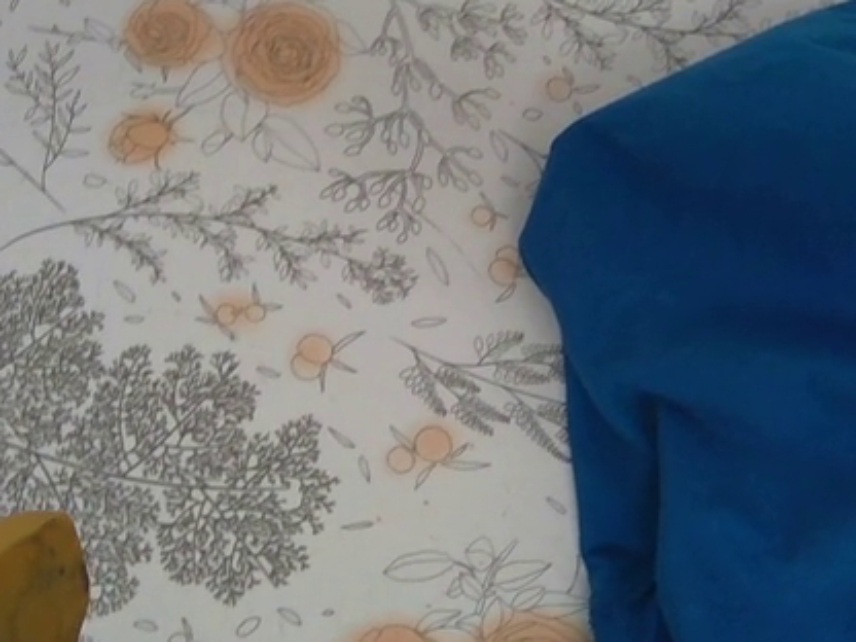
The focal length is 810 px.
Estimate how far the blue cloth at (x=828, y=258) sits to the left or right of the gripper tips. 0.100 m to the right.
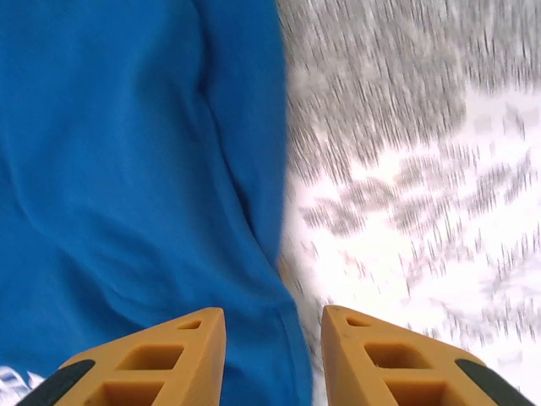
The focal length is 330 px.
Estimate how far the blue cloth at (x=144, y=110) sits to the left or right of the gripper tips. 0.059 m to the left.
